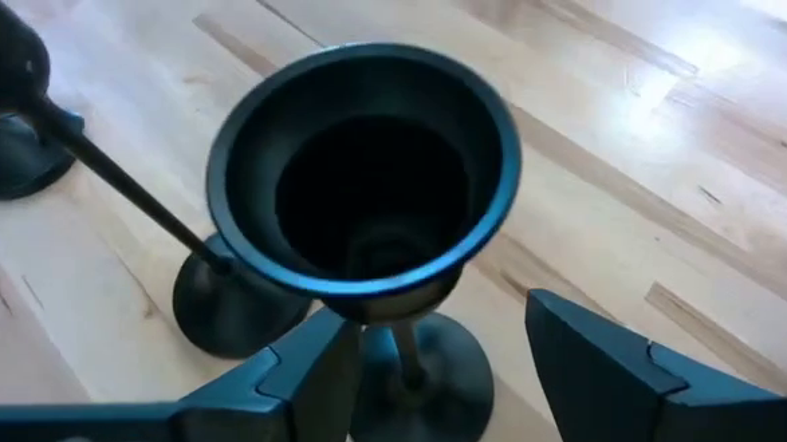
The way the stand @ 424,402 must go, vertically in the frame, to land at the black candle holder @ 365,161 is up.
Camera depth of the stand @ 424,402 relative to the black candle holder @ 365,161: farther.
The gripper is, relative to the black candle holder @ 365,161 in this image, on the right.
